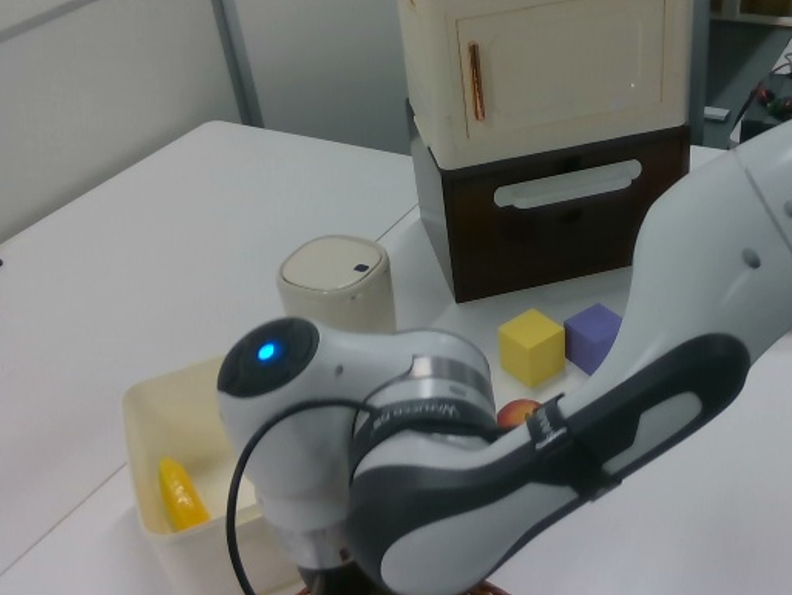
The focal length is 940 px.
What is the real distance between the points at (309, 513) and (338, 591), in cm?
10.1
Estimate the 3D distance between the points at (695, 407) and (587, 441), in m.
0.063
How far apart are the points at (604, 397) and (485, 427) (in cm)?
10.1
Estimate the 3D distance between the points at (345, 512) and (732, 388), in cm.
27.9
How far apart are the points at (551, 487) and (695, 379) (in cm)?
10.0
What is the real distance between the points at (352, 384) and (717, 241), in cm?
24.2
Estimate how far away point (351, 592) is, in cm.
70.0
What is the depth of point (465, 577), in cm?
54.1
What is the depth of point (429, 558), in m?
0.527
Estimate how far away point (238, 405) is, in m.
0.576
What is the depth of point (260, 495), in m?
0.645
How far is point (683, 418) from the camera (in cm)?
52.3
